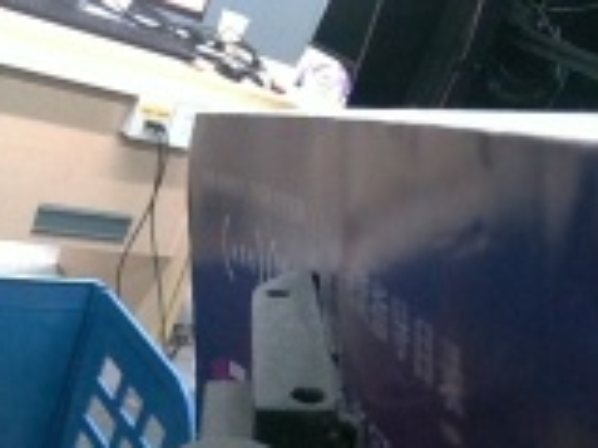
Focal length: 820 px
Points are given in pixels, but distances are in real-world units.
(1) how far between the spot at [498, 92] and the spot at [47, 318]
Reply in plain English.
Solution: The segment joining the spot at [498, 92] and the spot at [47, 318] has a length of 150.4cm.
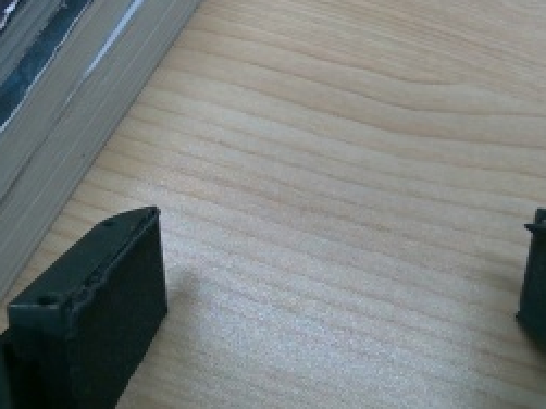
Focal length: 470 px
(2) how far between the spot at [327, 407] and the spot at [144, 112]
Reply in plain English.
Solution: The segment joining the spot at [327, 407] and the spot at [144, 112] has a length of 8.9cm.
